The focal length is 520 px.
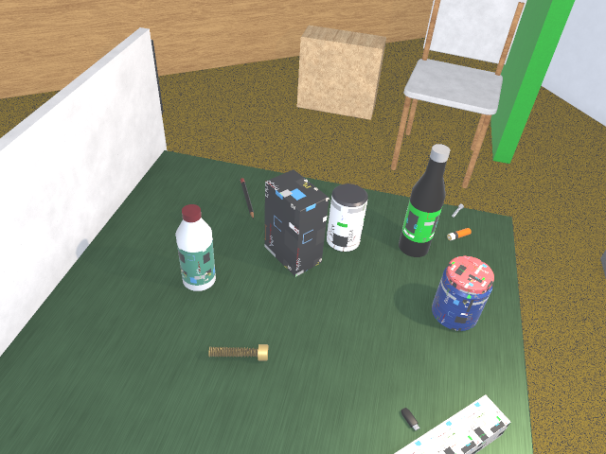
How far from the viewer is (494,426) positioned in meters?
0.71

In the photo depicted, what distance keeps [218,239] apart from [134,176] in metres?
0.25

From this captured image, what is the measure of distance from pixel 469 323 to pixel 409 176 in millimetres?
1946

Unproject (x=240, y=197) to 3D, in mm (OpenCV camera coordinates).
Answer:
(-135, -64, 1109)

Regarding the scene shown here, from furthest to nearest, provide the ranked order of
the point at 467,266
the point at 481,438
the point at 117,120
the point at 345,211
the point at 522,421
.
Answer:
1. the point at 117,120
2. the point at 345,211
3. the point at 467,266
4. the point at 522,421
5. the point at 481,438

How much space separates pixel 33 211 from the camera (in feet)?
2.63

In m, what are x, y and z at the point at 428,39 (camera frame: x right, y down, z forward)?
(0.643, -0.963, 2.654)

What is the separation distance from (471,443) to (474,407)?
55mm

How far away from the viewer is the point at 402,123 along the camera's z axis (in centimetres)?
257.9

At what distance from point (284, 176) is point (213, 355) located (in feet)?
1.06

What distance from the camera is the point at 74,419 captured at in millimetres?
729

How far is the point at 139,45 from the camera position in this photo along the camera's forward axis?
1.01m

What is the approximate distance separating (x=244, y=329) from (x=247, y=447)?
19.8 cm

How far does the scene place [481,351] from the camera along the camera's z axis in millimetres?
852

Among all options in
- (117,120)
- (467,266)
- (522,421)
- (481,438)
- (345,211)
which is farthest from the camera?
(117,120)

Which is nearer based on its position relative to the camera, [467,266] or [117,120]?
[467,266]

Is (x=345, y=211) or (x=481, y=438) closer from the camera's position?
(x=481, y=438)

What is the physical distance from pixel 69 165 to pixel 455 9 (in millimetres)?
2233

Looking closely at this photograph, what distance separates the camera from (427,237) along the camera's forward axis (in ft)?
3.19

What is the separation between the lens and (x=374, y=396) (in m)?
0.78

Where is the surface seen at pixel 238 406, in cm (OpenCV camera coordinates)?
(-9.5, 26.2, 75.7)

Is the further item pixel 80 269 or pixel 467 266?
pixel 80 269

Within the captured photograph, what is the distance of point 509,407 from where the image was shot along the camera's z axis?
0.78m
